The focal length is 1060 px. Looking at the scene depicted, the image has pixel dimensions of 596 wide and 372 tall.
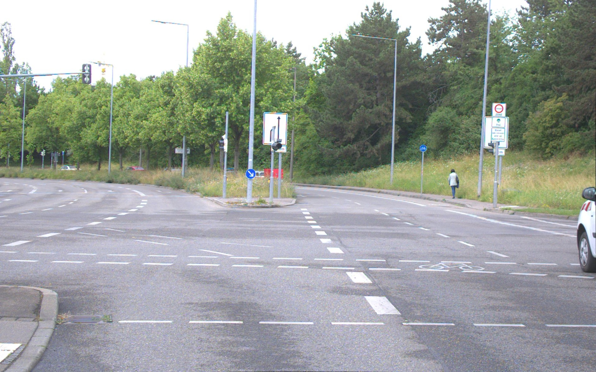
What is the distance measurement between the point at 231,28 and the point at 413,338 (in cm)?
5444

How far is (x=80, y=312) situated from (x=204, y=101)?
168 ft

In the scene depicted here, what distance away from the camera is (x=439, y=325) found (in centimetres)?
1037

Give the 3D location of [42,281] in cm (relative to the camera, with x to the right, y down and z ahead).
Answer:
(-323, 125, 1356)

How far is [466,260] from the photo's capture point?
1816 cm

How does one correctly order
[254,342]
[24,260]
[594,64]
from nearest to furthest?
[254,342] < [24,260] < [594,64]

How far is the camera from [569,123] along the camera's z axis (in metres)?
71.4

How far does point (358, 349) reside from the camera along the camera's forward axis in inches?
351

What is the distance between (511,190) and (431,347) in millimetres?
44018

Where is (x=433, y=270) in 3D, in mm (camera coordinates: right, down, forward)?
(2096, 1335, 16224)

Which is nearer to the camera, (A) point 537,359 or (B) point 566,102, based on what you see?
(A) point 537,359

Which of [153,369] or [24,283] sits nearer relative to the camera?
[153,369]

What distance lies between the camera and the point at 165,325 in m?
10.1

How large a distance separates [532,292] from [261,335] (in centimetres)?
494

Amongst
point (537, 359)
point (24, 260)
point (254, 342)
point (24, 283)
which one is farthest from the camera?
point (24, 260)

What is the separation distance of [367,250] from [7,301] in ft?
34.4

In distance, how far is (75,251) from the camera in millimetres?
18709

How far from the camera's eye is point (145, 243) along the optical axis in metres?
21.1

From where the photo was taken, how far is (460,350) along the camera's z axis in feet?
29.2

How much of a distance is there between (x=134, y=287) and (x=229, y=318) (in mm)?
2707

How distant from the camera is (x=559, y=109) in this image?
70.8 m

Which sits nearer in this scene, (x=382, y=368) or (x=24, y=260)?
(x=382, y=368)

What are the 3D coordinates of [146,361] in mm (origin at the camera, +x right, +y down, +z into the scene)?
(-1166, 1394, 8303)
